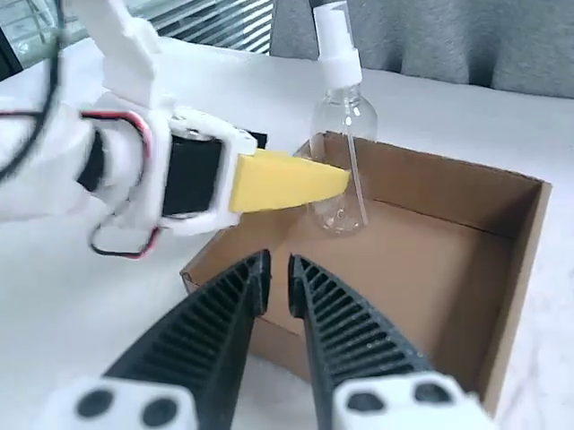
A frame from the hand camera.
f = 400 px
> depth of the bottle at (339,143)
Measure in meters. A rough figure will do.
0.25
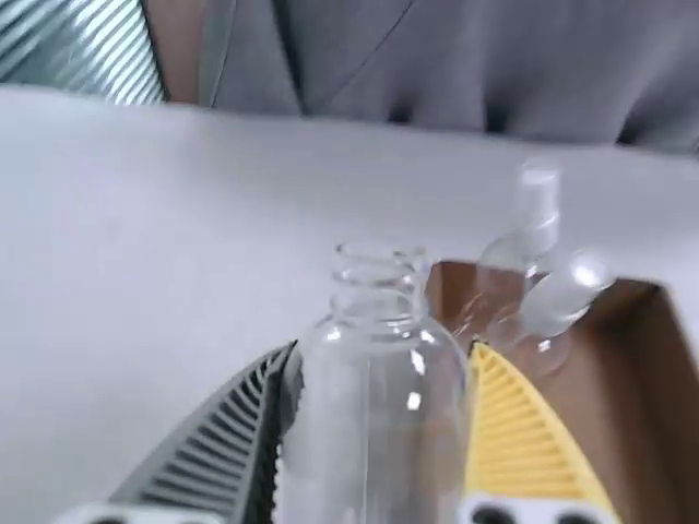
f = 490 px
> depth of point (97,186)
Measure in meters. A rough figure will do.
0.40
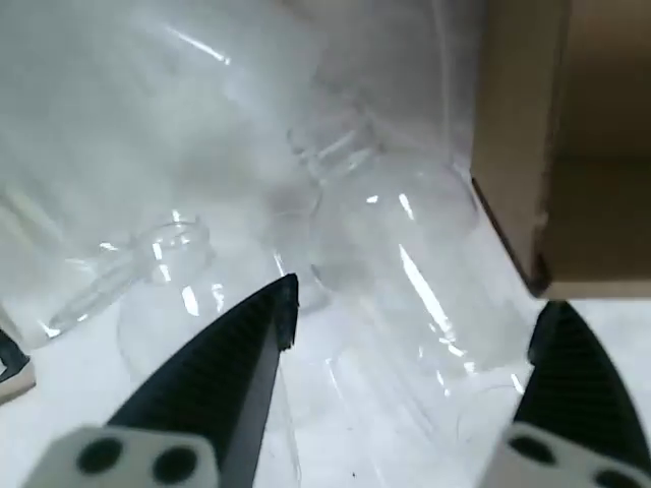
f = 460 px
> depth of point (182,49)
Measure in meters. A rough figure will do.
0.14
